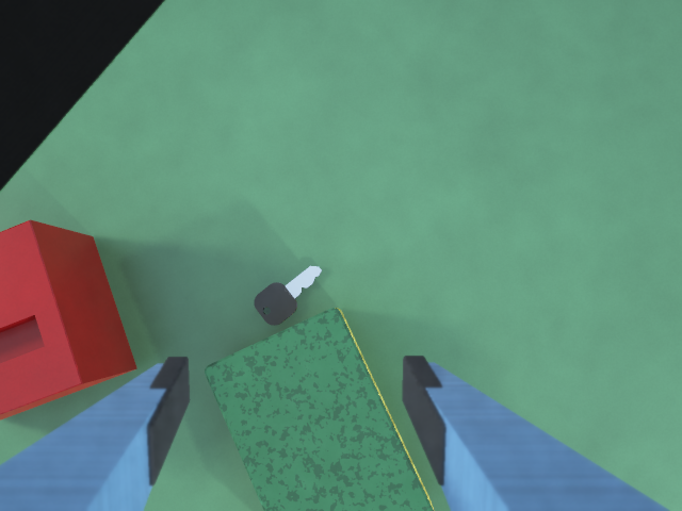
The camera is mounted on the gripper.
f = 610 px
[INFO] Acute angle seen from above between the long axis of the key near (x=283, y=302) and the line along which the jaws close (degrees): 38 degrees
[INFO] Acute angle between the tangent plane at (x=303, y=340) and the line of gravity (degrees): 90 degrees
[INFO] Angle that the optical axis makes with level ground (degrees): 85 degrees
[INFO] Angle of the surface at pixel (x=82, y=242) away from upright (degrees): 0 degrees
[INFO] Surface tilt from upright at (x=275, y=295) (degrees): 90 degrees
